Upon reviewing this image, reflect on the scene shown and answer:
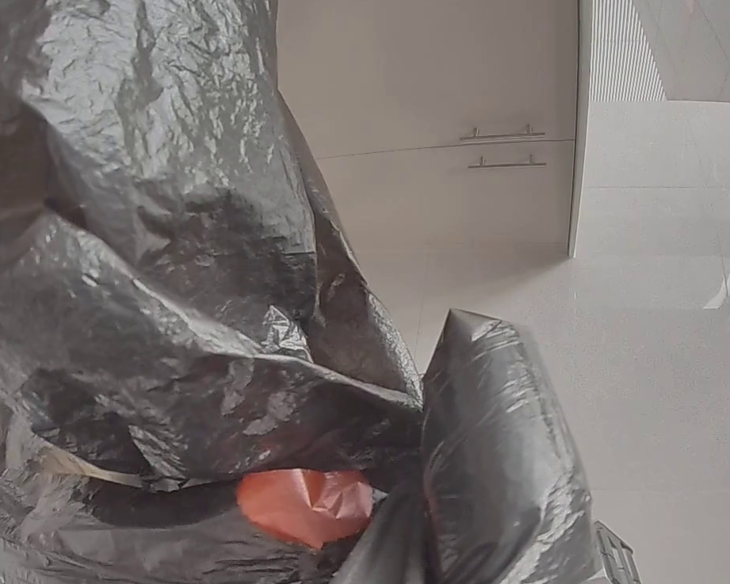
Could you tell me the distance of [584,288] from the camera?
92.4 centimetres

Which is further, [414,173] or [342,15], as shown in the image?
[414,173]

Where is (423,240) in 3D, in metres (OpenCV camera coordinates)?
(0.155, -0.138, 1.084)

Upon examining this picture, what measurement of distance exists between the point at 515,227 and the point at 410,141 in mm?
362

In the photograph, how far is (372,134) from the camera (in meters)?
0.745

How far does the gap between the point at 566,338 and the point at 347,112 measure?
0.700 metres

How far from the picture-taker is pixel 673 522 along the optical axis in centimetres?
65.0

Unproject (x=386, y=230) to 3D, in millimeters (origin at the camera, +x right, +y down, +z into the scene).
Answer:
(55, -163, 1073)

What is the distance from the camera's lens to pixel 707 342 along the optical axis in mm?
754

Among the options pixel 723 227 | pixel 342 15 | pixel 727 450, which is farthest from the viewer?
pixel 723 227

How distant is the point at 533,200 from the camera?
819 mm

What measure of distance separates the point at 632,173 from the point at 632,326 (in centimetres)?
45.7

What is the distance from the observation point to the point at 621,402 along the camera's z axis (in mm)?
793

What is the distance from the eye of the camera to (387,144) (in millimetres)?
760

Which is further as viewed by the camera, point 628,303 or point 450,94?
point 628,303

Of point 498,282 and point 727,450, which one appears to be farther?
point 498,282

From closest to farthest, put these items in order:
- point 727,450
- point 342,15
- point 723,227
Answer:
point 342,15
point 727,450
point 723,227

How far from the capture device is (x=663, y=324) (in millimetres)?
814

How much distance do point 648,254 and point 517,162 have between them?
0.482 metres

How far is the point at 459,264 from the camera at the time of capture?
3.547 feet

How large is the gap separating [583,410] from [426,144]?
67.0cm

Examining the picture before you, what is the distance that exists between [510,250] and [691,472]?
0.698 metres

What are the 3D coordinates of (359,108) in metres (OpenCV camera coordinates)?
(-0.015, -0.323, 0.687)
